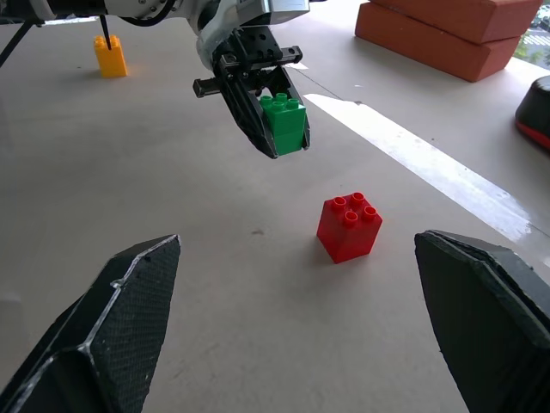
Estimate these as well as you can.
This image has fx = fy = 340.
How far is the spot at column 273, row 319 from me, looking through this camera in centimeters? Just the number.
Answer:
20.7
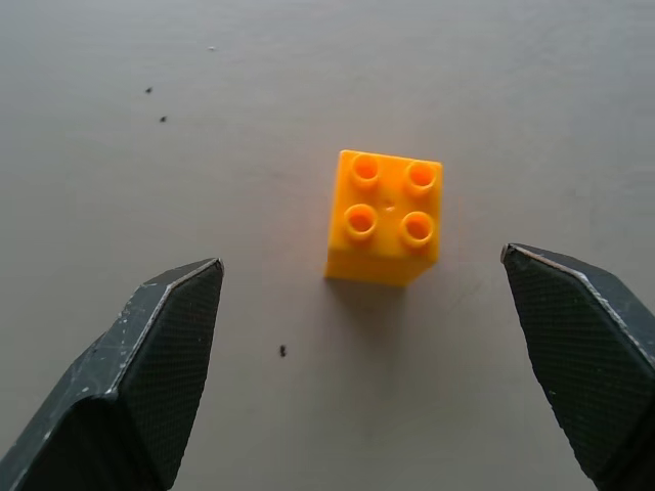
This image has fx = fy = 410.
How far is the spot at column 421, row 357 from me, looking through this camera in centimeters? Just the number.
Answer:
13.5
